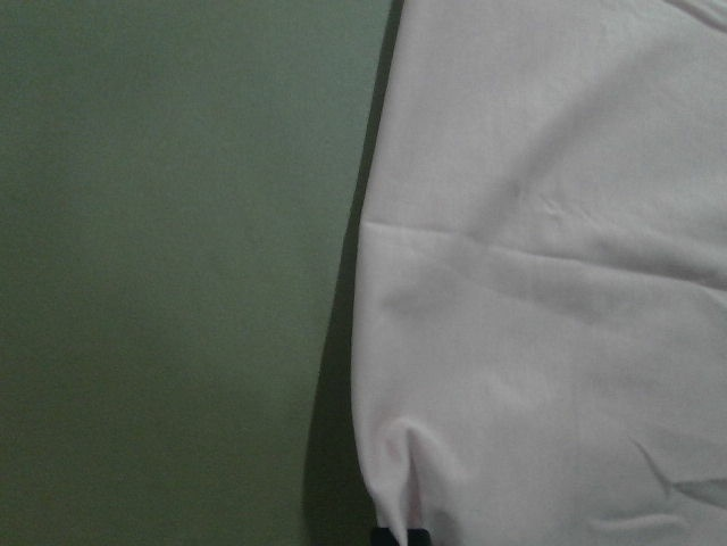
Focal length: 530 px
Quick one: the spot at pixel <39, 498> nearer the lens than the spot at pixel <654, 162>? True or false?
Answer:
True.
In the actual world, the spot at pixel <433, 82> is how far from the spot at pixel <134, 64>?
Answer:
0.100 m.
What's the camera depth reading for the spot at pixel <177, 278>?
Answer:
0.164 m.
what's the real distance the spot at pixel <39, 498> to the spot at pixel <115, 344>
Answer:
0.047 m.
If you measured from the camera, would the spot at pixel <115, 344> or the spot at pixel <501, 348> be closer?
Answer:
The spot at pixel <115, 344>.
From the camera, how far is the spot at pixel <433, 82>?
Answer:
0.189 m.
